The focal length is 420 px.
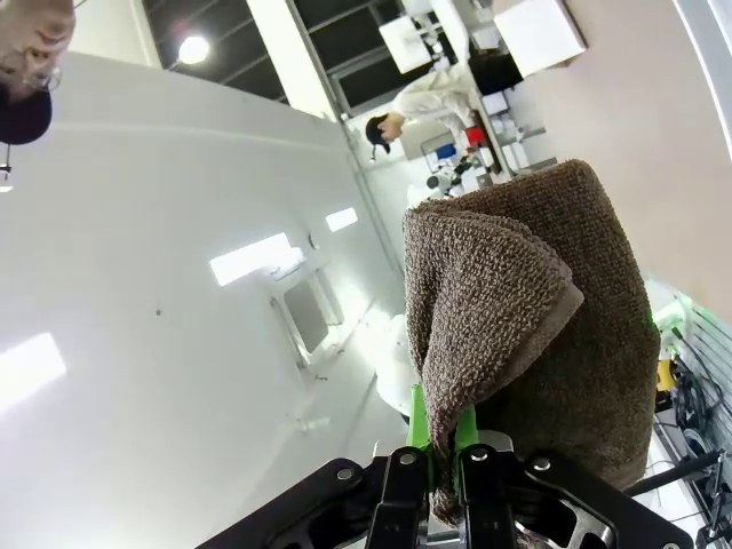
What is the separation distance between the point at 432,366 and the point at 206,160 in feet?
9.54

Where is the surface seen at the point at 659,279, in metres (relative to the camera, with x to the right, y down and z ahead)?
(0.441, -0.011, 0.506)

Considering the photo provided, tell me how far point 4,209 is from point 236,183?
1.86 metres

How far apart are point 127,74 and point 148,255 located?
123.2cm

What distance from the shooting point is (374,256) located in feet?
17.20

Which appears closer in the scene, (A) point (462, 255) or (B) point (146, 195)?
(A) point (462, 255)

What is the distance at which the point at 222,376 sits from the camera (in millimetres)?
2153

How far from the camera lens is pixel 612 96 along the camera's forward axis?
44.1 centimetres

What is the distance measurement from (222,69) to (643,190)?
6.89 metres

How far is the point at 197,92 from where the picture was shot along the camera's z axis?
2.79m

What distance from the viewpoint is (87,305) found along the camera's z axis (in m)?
1.51

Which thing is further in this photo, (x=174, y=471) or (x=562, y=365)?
(x=174, y=471)

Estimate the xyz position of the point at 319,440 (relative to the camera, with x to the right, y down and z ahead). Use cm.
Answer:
(-28.1, 106.6, 275.8)

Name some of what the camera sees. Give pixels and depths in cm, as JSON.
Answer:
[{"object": "towel", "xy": [515, 309], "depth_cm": 10.6}]

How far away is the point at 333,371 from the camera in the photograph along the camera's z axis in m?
3.27

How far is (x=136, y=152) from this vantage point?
2.05 m

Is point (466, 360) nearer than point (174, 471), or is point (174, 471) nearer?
point (466, 360)

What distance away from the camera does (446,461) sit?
4.29 inches
